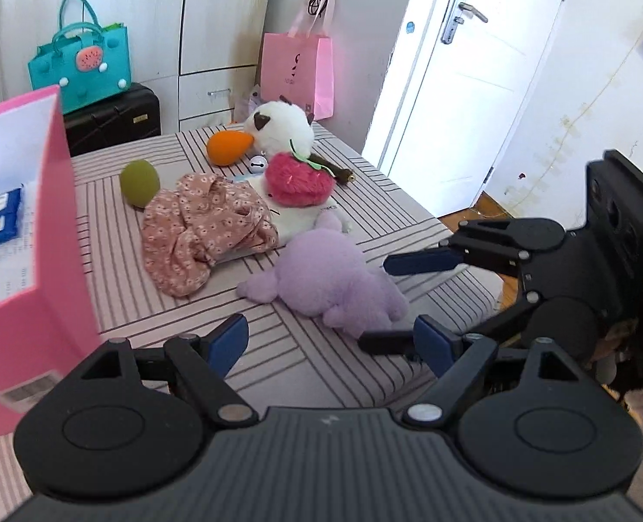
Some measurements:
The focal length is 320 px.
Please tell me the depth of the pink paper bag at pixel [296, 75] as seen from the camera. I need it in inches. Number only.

33.5

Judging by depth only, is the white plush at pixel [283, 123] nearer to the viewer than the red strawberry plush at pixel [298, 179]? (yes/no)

No.

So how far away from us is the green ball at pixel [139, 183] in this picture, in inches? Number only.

9.8

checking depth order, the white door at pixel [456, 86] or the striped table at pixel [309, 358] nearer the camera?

striped table

